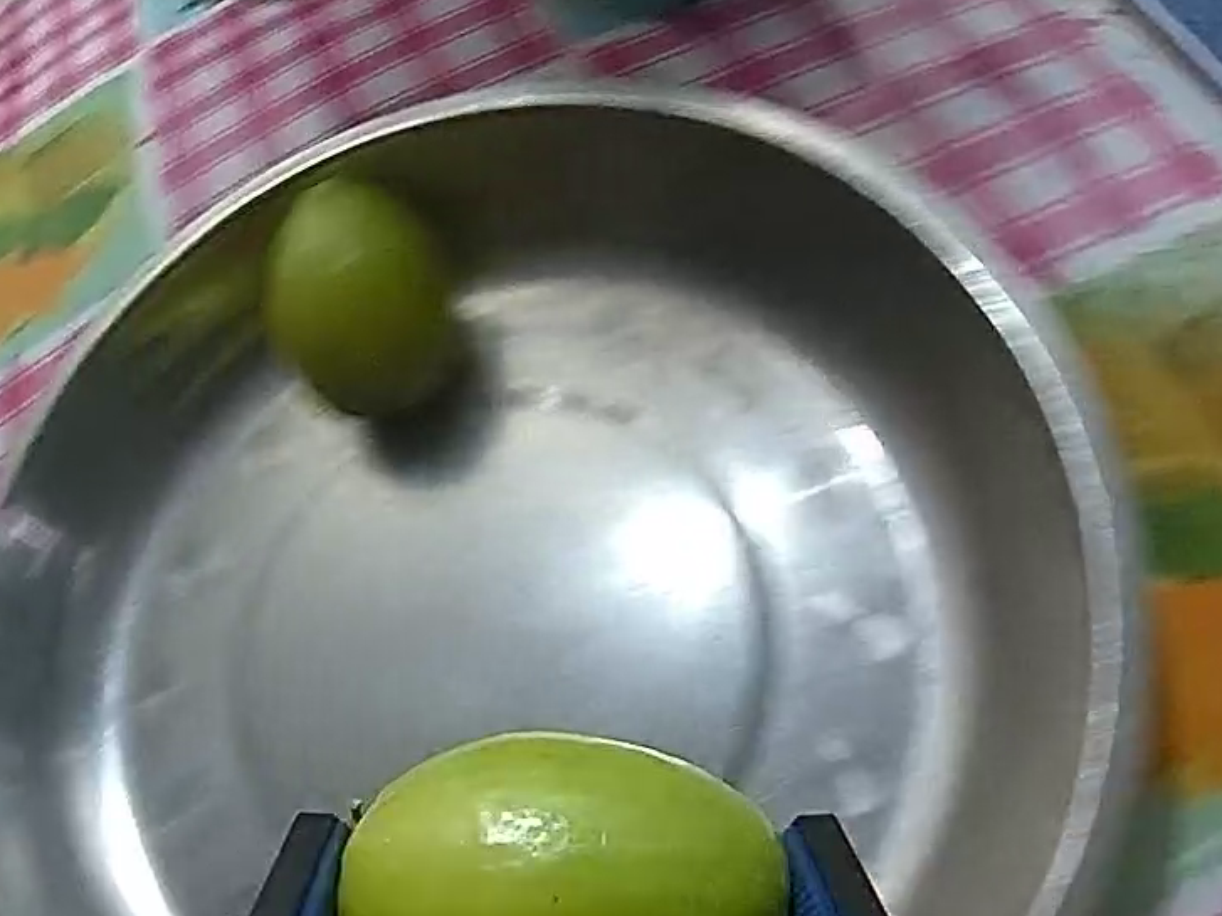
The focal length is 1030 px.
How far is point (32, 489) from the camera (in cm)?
21.5
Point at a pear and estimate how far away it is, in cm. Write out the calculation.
Position in the image: (357, 296)
Endpoints: (263, 319), (454, 281)
Span in pixels = √((454 − 263)² + (319 − 281)²) = 195 px
Actual span ≈ 4.1 cm
Distance from the camera = focal length × actual span ÷ span in pixels = 1030 × 4.1 ÷ 195 = 21.7 cm
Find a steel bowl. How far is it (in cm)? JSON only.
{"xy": [1068, 363], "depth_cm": 15.5}
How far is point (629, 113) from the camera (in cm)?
20.0
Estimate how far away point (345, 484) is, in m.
0.23
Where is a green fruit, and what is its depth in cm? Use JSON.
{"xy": [563, 896], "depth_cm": 9.8}
